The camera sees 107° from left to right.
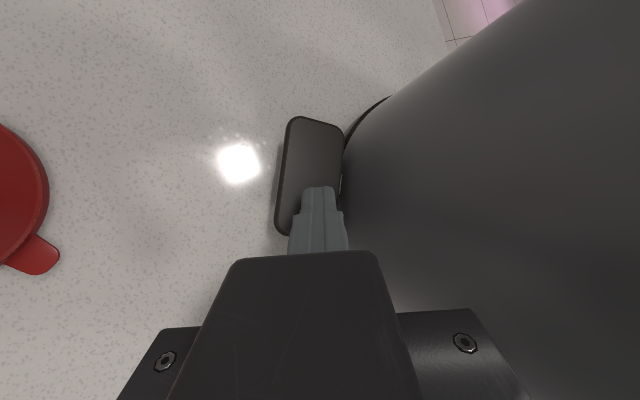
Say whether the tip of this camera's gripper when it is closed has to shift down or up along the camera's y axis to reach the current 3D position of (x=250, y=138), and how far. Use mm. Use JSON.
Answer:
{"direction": "up", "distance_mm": 53}

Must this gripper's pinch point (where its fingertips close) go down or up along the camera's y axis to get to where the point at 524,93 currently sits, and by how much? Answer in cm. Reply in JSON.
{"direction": "up", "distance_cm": 3.3}

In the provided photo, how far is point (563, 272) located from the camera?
0.068 meters

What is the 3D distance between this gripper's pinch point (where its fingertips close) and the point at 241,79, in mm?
135

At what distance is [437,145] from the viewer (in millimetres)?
109

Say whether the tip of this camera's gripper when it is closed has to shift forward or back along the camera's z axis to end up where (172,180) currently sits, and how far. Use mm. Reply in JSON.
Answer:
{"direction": "forward", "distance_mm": 21}

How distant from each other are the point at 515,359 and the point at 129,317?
0.769ft

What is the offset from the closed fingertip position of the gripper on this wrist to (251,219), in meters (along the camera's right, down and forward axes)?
(-0.060, 0.019, 0.041)

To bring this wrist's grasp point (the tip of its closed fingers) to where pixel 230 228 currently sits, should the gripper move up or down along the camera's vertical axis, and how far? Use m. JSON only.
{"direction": "down", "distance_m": 0.026}

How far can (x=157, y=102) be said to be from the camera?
189 millimetres

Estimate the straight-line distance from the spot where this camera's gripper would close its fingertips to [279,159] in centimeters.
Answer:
7.4

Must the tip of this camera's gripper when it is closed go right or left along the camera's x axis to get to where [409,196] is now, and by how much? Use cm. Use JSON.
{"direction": "right", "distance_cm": 4.7}

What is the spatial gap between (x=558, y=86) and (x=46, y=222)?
278 mm

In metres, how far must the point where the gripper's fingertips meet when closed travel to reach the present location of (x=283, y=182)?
0.030

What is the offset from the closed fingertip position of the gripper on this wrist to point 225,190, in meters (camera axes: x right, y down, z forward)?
(-0.080, -0.006, 0.035)

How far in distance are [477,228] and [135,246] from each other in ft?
0.720

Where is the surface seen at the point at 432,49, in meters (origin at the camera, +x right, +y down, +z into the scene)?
(0.141, -0.188, 0.297)

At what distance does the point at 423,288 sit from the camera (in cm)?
12.6

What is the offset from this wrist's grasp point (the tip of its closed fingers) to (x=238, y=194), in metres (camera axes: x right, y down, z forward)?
(-0.070, -0.003, 0.038)

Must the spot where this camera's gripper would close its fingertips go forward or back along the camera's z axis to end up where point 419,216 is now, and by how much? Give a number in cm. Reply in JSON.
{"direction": "back", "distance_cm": 5.2}
